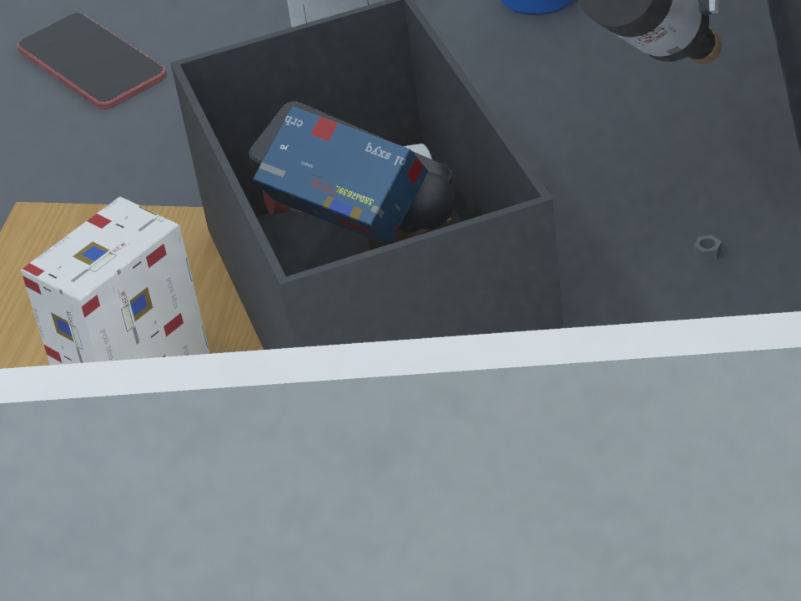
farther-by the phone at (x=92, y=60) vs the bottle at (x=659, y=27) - 0.43 meters.
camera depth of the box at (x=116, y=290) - 1.42 meters.
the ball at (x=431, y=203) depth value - 1.48 meters.
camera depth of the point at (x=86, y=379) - 0.79 meters.
